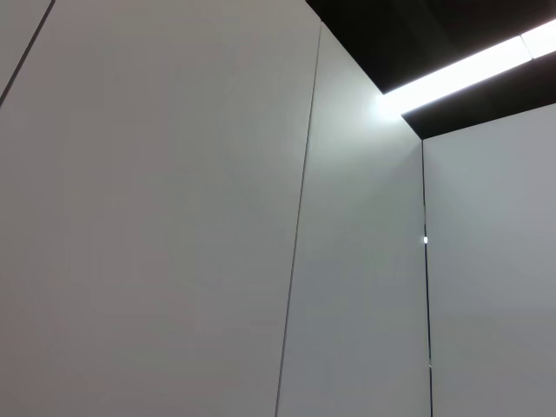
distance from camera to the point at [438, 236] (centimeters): 104.1
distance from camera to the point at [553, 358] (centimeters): 80.4
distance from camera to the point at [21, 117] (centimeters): 46.0
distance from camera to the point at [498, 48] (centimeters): 268.9
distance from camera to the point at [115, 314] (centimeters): 47.3
